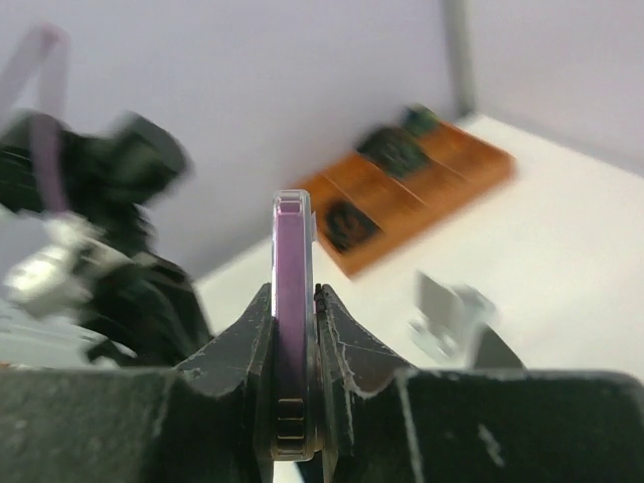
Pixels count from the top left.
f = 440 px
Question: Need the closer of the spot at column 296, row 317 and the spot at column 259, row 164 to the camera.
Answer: The spot at column 296, row 317.

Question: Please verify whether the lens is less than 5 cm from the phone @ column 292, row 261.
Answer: No.

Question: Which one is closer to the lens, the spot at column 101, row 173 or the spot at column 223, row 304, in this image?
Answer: The spot at column 101, row 173.

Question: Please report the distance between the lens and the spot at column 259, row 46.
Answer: ~73.0 cm.

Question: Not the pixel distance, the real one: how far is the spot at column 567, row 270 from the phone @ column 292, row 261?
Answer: ~60.5 cm.

